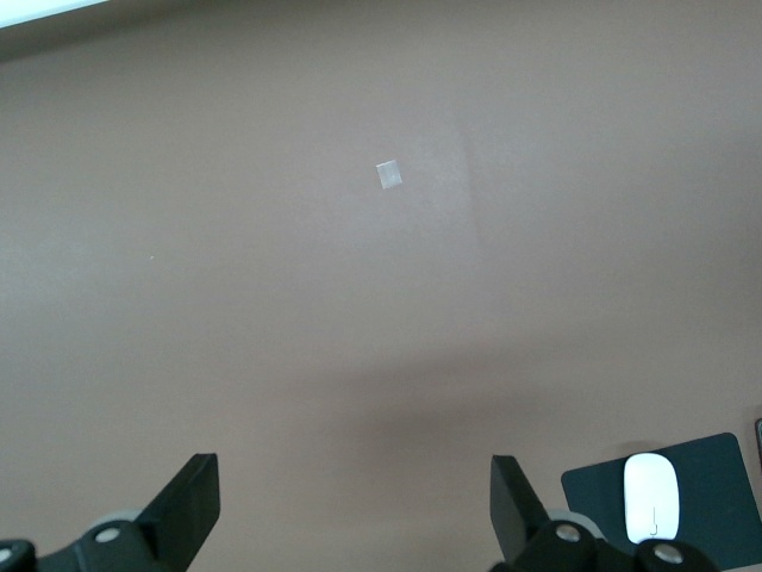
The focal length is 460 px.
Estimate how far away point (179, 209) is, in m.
0.584
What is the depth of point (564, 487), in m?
0.555
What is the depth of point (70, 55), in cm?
58.2
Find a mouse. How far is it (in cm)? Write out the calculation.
Location: (654, 493)
Edge pixels: (624, 498), (679, 498)
Span in pixels = 679 - 624 = 55 px
Physical span: about 5.9 cm
Distance = focal length * physical span / span in pixels = 460 * 5.9 / 55 = 49.3 cm
